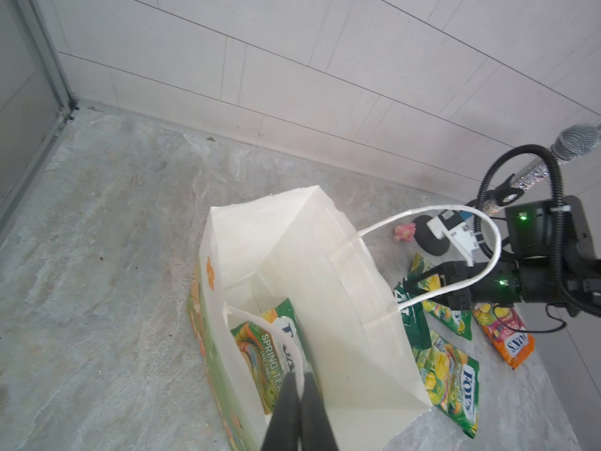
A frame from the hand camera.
Judging by eye, pixel (15, 169) is 433 mm from the camera.
The range offset of pixel (304, 34) beyond pixel (105, 227) is 63 mm.
The range from the camera to pixel (504, 347) is 566 mm.
Depth comparison of pixel (185, 18) and pixel (529, 64): the farther is pixel (529, 64).
The depth of pixel (349, 259) is 267 mm.
